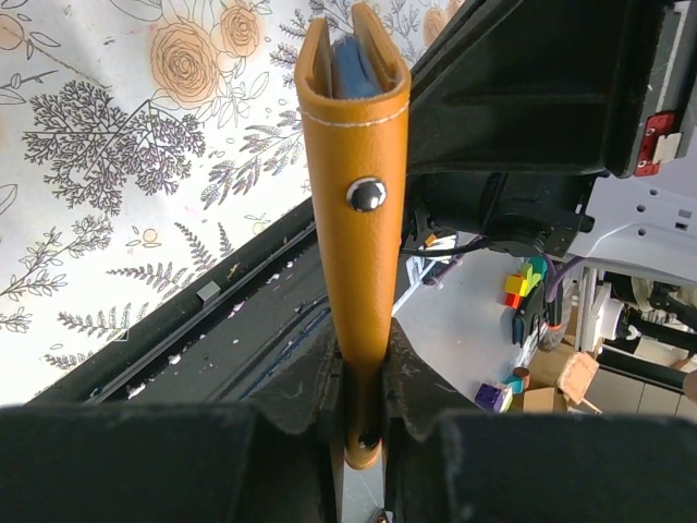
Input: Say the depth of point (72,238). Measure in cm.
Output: 22.0 cm
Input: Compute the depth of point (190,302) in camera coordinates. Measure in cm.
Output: 28.0 cm
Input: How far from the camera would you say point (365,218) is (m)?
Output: 0.081 m
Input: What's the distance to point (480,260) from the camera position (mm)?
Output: 610 mm
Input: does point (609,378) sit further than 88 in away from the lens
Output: yes
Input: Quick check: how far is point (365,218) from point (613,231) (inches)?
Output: 13.0 in
